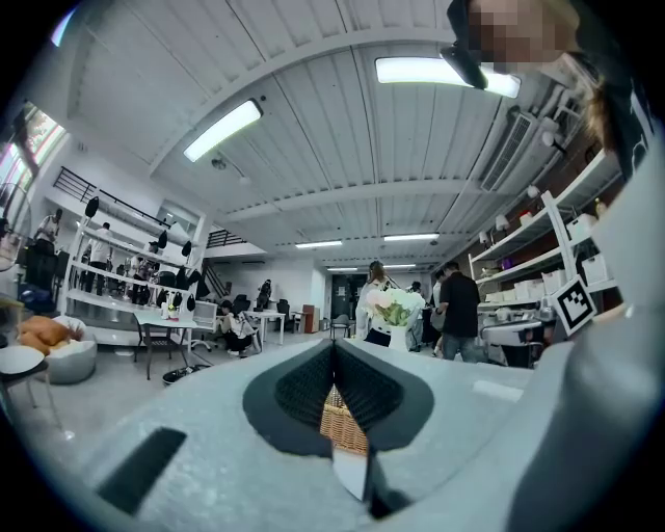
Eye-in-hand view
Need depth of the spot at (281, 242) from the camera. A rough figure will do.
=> 16 ft
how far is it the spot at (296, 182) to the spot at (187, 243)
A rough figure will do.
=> 7 ft
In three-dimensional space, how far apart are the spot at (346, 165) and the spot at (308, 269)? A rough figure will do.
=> 12 ft
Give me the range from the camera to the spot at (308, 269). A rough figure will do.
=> 17 ft
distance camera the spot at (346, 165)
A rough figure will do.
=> 7 ft
